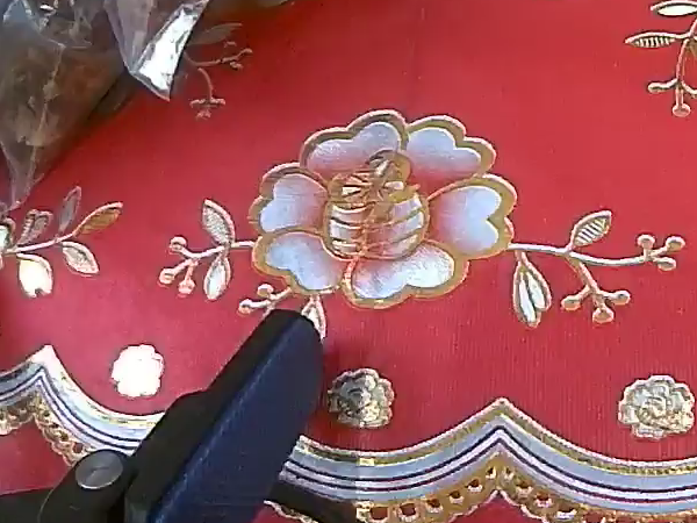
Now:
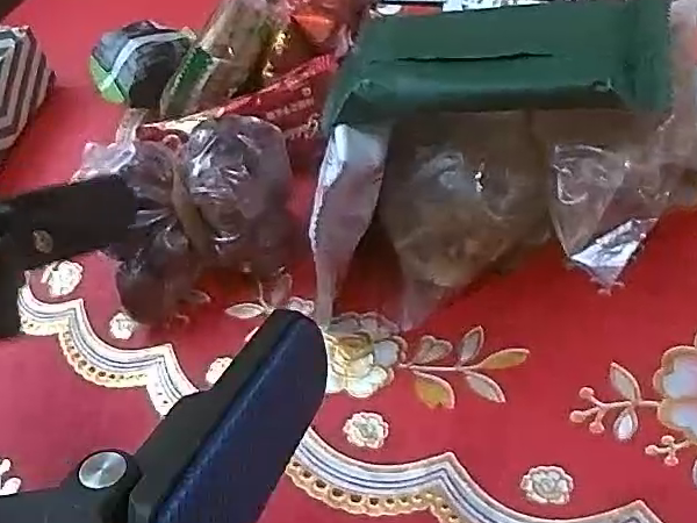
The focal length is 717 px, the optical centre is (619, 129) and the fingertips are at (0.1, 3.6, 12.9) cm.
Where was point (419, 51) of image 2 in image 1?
out of view
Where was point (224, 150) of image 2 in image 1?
out of view
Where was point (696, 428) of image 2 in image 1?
[298, 269]
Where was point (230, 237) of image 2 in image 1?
out of view
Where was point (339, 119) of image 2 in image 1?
out of view
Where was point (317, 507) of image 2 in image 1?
out of view
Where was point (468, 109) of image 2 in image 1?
out of view
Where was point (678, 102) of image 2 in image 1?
out of view
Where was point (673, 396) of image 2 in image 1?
[270, 231]
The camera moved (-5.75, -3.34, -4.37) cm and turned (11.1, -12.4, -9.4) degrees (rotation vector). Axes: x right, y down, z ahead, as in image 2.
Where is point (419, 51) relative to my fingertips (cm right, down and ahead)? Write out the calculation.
In image 1: out of view, so can't triangulate
Depth ≈ 18.3 cm
Right of the camera ≈ -5.3 cm
Down from the camera ≈ -2.0 cm
From the fingertips = (right, down, depth) - fingertips = (-5.3, -2.0, 18.3) - (0.1, 3.6, 12.9) = (-5.4, -5.6, 5.4) cm
Would closing now pinch that exact spot? no
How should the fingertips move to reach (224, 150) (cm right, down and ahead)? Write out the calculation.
In image 1: out of view, so can't triangulate
Depth ≈ 19.3 cm
Right of the camera ≈ -12.0 cm
Down from the camera ≈ 0.6 cm
From the fingertips = (right, down, depth) - fingertips = (-12.0, 0.6, 19.3) - (0.1, 3.6, 12.9) = (-12.1, -3.0, 6.4) cm
Would closing now pinch that exact spot? no
